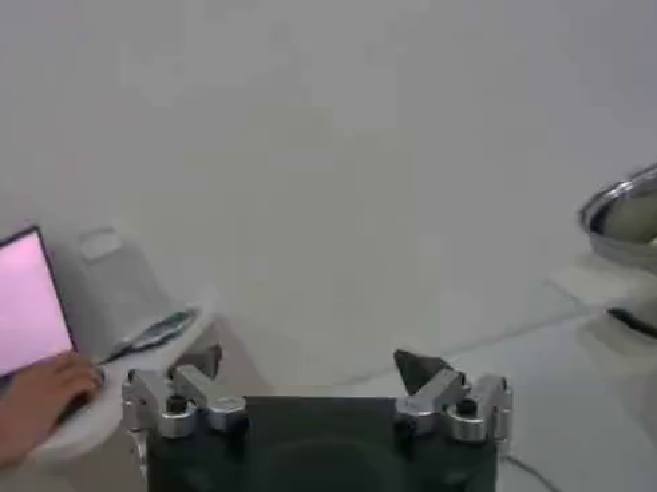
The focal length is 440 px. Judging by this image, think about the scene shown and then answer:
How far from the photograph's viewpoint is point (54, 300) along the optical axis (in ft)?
2.36

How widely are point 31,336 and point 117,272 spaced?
190mm

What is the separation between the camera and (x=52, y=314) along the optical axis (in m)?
0.72

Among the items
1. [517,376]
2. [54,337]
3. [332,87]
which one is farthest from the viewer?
[54,337]

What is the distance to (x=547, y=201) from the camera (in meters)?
0.66

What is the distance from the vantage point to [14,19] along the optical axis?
0.67m

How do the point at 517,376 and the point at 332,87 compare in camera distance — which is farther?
the point at 332,87

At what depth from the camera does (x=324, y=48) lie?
2.087 ft

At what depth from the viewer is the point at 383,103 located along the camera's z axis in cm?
64.6

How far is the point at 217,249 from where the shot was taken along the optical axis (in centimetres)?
72.3

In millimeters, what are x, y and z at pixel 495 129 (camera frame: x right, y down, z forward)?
(232, -164, 639)

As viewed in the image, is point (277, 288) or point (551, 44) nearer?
point (551, 44)

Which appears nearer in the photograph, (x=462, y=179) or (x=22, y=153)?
(x=462, y=179)

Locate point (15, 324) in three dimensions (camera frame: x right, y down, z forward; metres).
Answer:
(-0.559, 0.140, 0.735)

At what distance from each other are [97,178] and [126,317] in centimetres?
25.0

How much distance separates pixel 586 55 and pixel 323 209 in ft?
1.32

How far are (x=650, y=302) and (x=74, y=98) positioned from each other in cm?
79.1

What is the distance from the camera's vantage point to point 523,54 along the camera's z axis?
0.61 meters

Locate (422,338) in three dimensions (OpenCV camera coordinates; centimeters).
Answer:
(14.7, 14.8, 71.8)

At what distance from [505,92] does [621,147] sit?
6.73 inches

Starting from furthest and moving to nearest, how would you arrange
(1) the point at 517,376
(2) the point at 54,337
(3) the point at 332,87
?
(2) the point at 54,337
(3) the point at 332,87
(1) the point at 517,376

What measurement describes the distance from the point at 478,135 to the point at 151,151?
1.645ft

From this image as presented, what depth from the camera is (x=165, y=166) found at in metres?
0.70
